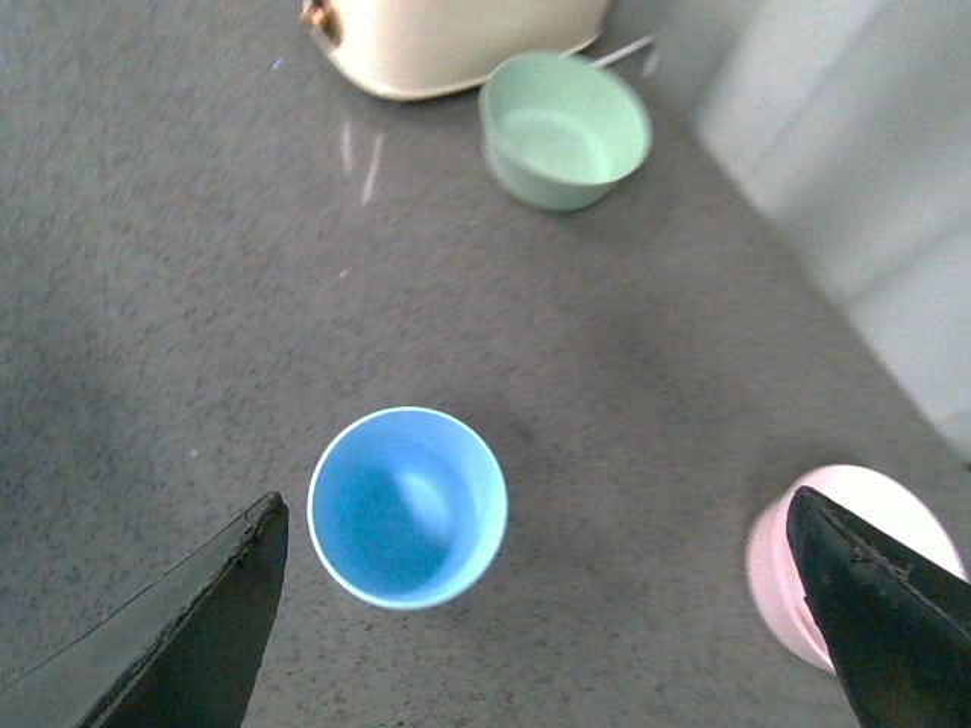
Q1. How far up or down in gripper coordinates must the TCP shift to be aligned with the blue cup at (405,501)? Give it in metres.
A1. down: 0.152 metres

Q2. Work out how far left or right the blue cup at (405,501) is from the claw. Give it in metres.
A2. left: 0.051 metres

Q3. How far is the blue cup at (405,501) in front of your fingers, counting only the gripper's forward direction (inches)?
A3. 6.6 inches

